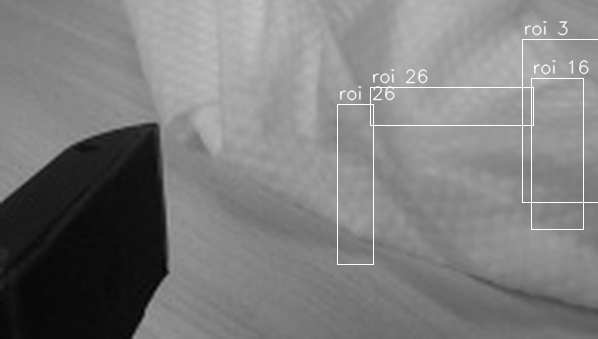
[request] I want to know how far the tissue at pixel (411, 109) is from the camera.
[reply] 14.7 cm
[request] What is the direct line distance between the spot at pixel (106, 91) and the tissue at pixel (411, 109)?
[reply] 7.8 cm
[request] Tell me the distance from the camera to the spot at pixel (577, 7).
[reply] 16.1 cm
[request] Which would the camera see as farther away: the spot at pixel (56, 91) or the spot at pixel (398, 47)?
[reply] the spot at pixel (56, 91)
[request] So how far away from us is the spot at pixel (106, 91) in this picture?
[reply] 17.3 cm
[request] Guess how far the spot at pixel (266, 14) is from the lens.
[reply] 15.4 cm
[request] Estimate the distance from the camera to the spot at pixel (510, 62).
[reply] 15.4 cm
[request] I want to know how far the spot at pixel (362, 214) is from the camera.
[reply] 14.1 cm
